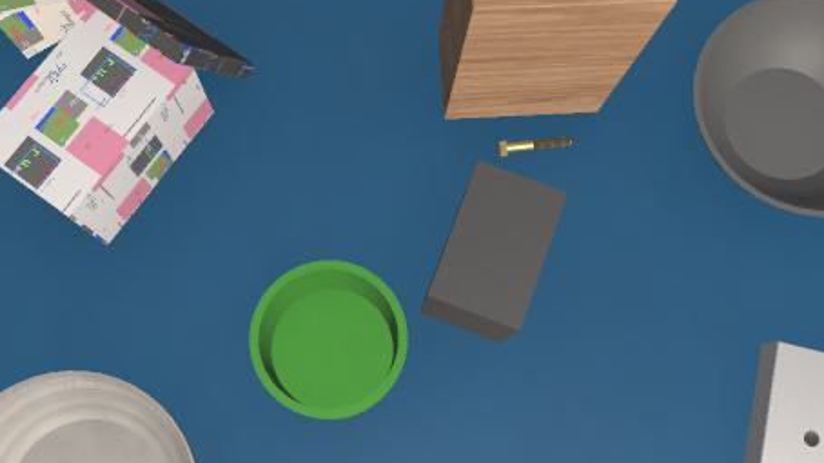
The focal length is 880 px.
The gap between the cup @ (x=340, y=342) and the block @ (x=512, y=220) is 1.3cm.
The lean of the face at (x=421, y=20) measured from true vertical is 90°.
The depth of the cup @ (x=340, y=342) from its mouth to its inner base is 4.9cm.
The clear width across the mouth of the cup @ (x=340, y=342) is 5.9cm.
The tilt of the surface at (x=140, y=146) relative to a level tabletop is 89°.
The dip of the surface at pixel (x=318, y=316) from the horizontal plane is 0°.
